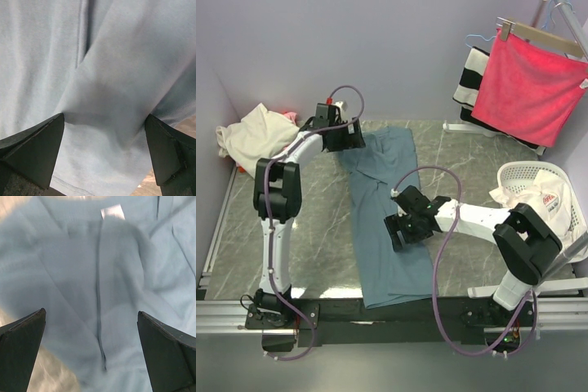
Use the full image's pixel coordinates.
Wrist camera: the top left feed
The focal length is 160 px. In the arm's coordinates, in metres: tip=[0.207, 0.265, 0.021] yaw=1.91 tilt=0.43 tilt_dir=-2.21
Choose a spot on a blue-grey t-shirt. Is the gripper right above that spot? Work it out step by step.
Blue-grey t-shirt: pixel (118, 61)
Where the gripper would land: (104, 114)
Offset right in the picture ≈ 0.011 m
Offset up in the picture ≈ 0.052 m
Picture right, in the arm's axes = (cos(yaw), sin(yaw)) = (cos(1.91), sin(1.91)) = (-0.333, 0.943)
Picture up, in the arm's axes = (-sin(yaw), cos(yaw)) = (-0.943, -0.333)
Move = offset right × picture right + offset up × picture up = 0.011 × (-0.333, 0.943) + 0.052 × (-0.943, -0.333) = (-0.053, -0.007) m
Target = tip + move = (0.207, 0.265) + (-0.053, -0.007) = (0.154, 0.258) m
Length of the move = √((-0.053)² + (-0.007)²) = 0.053 m
Lined up (within 0.02 m)? 0.053 ≥ 0.02, so no
